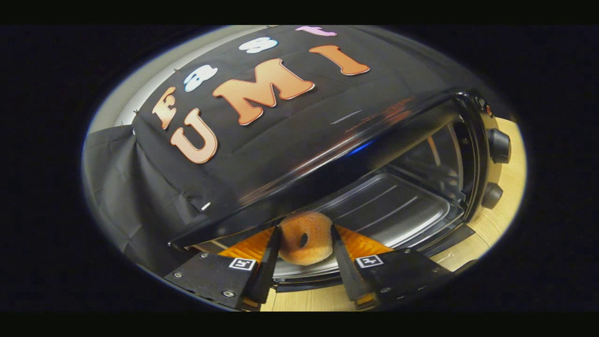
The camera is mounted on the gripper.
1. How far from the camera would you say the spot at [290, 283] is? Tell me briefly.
Approximately 0.168 m.
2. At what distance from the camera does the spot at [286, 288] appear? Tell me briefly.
Close to 0.165 m.
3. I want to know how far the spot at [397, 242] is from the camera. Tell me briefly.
I'd say 0.118 m.
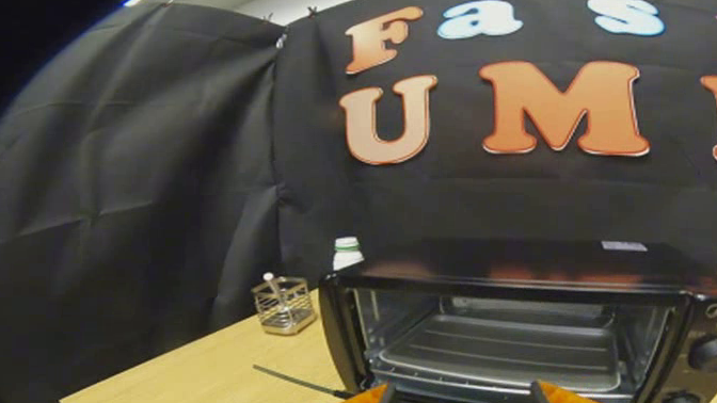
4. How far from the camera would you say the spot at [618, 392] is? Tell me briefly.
Approximately 0.200 m.
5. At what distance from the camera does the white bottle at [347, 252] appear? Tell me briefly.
Close to 0.611 m.
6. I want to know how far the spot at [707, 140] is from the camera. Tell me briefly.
I'd say 0.425 m.
